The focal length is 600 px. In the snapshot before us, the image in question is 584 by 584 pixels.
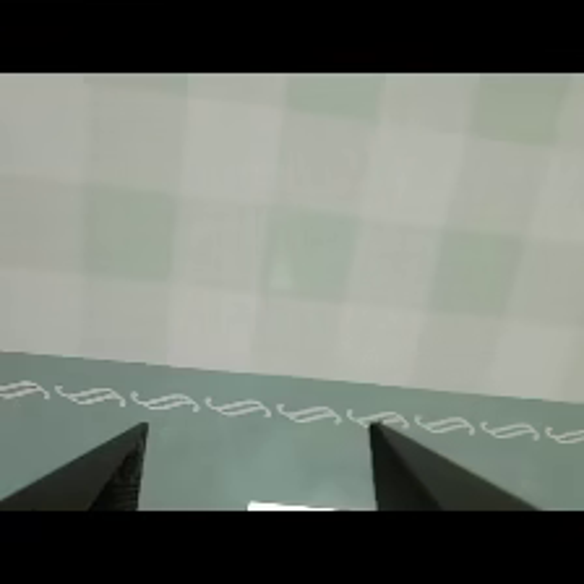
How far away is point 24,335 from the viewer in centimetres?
27.5

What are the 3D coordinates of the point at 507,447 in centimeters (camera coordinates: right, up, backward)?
(13.6, -6.5, -32.0)

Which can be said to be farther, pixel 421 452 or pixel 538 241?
pixel 538 241

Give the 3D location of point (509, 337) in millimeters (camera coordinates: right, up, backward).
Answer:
(128, -6, -299)

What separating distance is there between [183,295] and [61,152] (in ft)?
0.263

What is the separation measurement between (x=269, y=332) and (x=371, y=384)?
6.0 centimetres

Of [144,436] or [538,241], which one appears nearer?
[144,436]

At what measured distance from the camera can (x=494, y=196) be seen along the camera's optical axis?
275 millimetres

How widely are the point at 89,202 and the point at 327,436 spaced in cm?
16.3

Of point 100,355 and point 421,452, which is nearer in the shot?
point 421,452

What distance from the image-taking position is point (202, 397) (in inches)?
11.57

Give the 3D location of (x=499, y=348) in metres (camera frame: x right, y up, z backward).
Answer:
(0.124, -0.011, -0.301)

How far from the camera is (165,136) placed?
253 mm

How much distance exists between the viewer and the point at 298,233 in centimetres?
27.2

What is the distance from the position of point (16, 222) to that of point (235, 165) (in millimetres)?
98

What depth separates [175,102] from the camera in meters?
0.249

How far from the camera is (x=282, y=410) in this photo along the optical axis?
300mm

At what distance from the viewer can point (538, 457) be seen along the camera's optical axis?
1.065 ft

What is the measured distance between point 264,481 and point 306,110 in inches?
7.22

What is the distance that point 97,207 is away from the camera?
10.22 inches

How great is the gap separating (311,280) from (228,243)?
0.043 m
